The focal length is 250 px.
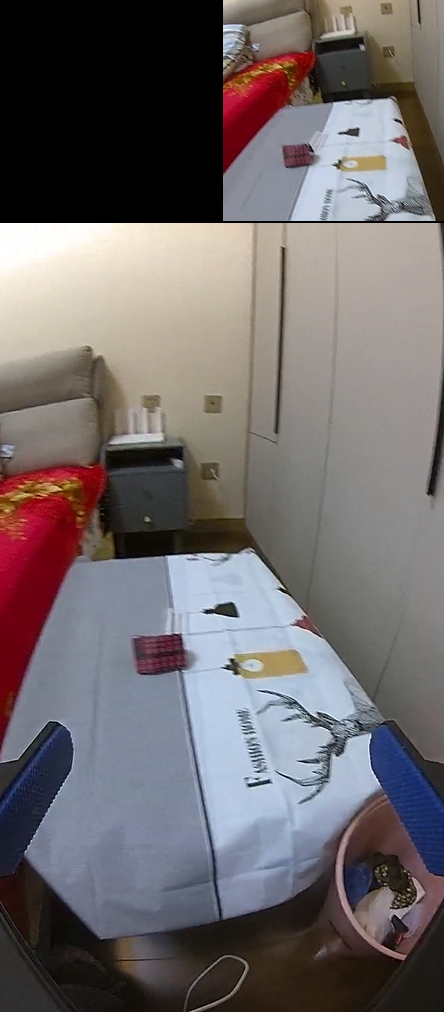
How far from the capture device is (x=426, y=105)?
128.6 cm

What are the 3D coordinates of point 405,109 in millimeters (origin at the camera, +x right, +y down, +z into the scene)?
(463, -13, 1558)

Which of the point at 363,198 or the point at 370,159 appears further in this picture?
the point at 370,159

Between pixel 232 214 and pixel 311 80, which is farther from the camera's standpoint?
pixel 311 80

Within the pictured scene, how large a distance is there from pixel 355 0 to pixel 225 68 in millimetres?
1032

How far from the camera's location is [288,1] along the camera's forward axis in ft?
5.082

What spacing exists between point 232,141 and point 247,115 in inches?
5.41

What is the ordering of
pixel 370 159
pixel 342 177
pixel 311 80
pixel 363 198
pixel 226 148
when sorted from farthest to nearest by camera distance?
pixel 311 80, pixel 226 148, pixel 370 159, pixel 342 177, pixel 363 198

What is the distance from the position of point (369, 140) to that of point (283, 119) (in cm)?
38.0

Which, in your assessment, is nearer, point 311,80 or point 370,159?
point 370,159

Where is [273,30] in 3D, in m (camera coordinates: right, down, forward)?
(-0.413, -0.551, 1.585)

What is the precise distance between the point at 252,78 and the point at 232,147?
0.541 meters

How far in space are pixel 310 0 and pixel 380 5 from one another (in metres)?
0.508

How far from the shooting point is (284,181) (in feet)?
1.823

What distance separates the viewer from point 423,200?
42.8 cm

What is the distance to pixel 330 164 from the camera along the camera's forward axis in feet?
1.924

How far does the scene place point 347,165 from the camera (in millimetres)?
570

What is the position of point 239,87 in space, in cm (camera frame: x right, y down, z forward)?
(-42.6, -12.2, 105.9)

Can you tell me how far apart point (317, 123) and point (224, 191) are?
0.380m

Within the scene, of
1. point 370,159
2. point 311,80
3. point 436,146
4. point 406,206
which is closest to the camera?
point 406,206

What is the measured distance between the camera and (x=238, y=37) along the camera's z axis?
1489 millimetres

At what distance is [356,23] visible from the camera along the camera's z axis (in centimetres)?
177.5

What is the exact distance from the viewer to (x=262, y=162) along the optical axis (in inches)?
25.76
